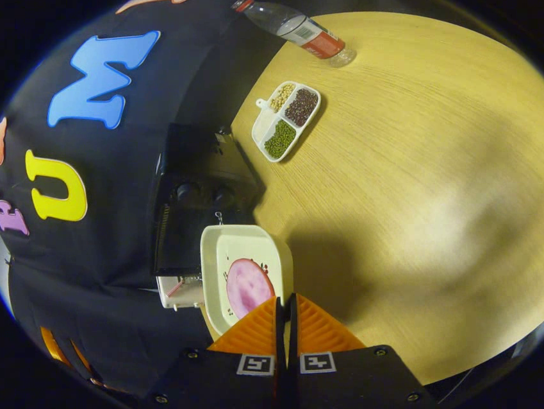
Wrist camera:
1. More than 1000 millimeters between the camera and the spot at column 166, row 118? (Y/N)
N
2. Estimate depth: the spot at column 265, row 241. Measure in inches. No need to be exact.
roughly 6 inches
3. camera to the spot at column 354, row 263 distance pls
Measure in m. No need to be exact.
roughly 0.22 meters
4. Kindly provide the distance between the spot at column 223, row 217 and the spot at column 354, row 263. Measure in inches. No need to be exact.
roughly 10 inches
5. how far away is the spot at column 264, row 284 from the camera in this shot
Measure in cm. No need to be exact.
roughly 16 centimeters
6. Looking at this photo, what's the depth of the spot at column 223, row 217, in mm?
roughly 378 millimeters
